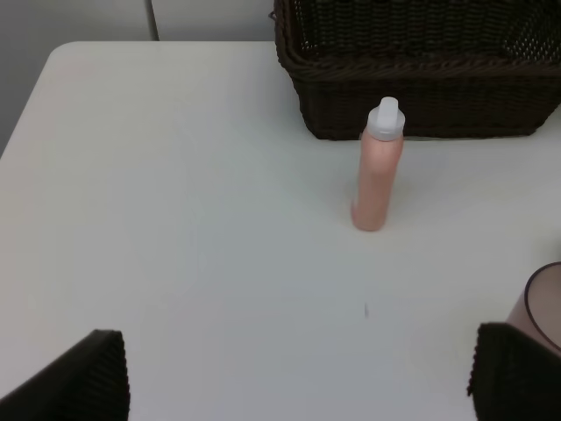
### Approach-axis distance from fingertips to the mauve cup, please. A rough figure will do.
7 inches

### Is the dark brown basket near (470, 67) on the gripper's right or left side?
right

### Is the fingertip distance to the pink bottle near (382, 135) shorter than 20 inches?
yes

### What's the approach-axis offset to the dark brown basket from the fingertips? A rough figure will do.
14 inches

